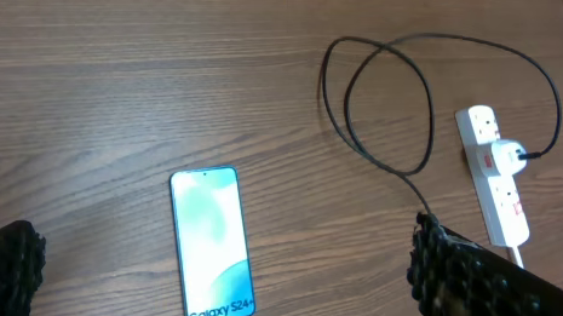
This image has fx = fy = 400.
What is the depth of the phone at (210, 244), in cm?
43.0
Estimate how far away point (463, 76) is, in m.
0.645
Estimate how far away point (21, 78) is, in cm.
39.0
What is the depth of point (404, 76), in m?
0.593
